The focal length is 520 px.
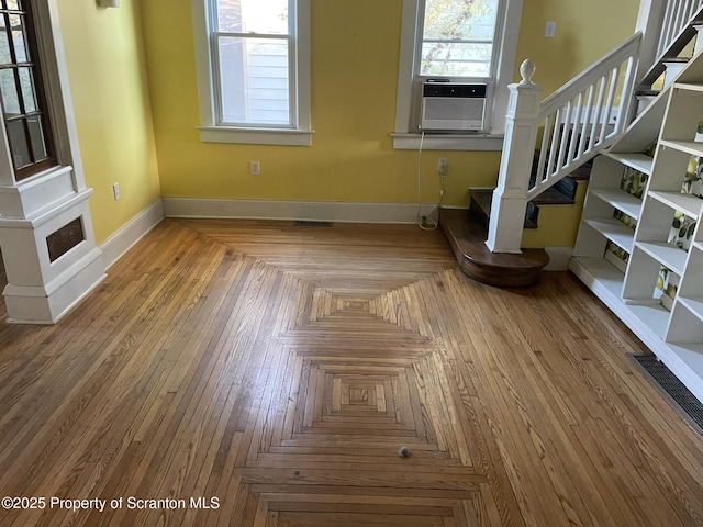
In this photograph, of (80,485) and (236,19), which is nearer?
(80,485)

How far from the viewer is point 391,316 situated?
3039mm

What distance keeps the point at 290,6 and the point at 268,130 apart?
960 mm

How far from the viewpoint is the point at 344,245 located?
13.5 ft

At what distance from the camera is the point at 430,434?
2111mm

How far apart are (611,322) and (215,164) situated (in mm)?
3264

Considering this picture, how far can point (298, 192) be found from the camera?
15.0 feet

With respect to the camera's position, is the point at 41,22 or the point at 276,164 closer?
the point at 41,22

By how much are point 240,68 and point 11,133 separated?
2.01 meters

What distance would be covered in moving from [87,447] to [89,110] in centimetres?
220

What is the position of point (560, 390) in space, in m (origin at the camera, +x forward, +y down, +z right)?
(2.40, 0.59, 0.97)

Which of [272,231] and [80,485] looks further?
[272,231]

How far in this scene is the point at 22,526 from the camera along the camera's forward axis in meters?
1.65

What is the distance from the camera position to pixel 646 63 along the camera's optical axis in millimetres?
3289

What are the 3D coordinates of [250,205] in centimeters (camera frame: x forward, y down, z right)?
(459, -51, -89)

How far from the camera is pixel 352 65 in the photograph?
4164 millimetres

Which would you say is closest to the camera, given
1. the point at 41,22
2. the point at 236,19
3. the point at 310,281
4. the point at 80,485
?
the point at 80,485

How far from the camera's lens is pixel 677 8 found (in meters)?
3.05

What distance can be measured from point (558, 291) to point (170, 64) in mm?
3407

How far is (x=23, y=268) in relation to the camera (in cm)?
271

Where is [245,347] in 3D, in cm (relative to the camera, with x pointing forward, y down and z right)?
(268, 43, -55)

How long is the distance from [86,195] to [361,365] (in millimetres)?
1952

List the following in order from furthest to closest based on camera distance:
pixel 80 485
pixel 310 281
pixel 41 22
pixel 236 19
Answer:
pixel 236 19, pixel 310 281, pixel 41 22, pixel 80 485
